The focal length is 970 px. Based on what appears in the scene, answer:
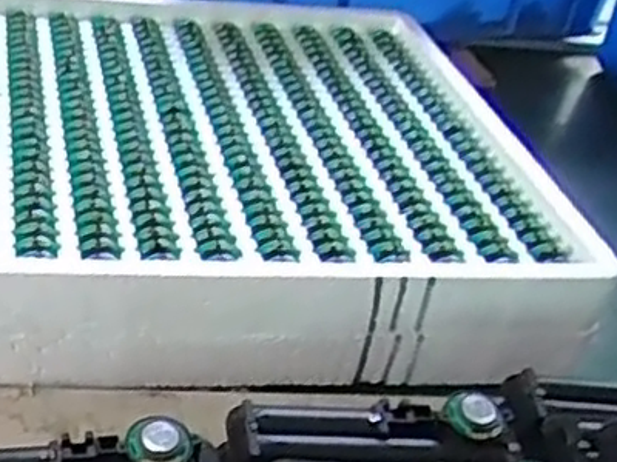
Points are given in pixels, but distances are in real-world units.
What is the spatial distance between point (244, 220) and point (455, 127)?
17.1 centimetres

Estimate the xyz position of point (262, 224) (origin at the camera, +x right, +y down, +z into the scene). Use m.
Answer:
(-0.020, -0.003, 0.430)

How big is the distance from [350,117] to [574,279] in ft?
0.528

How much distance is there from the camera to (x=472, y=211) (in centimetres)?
47.7

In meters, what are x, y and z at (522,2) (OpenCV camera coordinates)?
(0.156, -0.170, 0.779)

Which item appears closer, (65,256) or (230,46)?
(65,256)

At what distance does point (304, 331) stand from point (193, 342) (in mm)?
47

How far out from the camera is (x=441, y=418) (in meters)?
0.361

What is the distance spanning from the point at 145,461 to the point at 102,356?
8.7 centimetres

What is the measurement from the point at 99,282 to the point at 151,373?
5.3cm

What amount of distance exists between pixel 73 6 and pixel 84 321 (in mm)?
282

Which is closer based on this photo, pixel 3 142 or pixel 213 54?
pixel 3 142

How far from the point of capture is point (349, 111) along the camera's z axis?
1.776 feet

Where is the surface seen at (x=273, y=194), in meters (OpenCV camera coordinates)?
(-0.017, -0.016, 0.452)

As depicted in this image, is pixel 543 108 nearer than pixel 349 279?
No

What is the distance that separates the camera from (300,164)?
0.483 meters

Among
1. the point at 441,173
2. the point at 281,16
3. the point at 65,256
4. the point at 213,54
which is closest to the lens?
the point at 65,256

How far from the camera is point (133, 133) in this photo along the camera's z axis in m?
0.473

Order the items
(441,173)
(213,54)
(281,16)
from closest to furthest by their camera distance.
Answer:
(441,173) → (213,54) → (281,16)

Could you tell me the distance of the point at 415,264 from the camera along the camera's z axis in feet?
1.402

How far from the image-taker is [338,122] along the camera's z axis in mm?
529

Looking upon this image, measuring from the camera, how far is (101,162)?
44.6 centimetres

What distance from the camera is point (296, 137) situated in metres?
0.504
